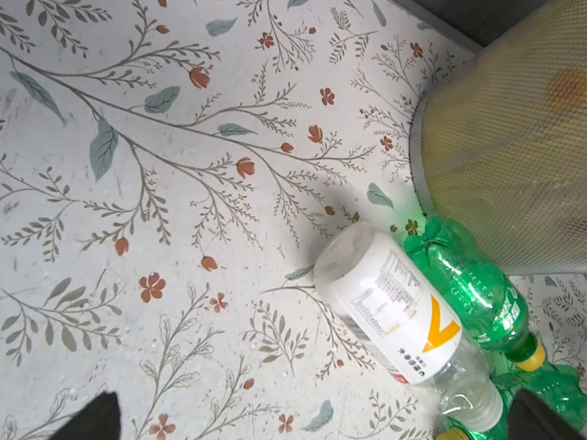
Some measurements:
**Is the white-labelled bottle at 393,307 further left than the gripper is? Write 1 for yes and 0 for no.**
0

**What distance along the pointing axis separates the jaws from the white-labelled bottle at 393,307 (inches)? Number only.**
5.5

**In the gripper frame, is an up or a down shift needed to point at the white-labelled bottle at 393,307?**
down

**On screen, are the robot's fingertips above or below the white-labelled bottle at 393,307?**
below

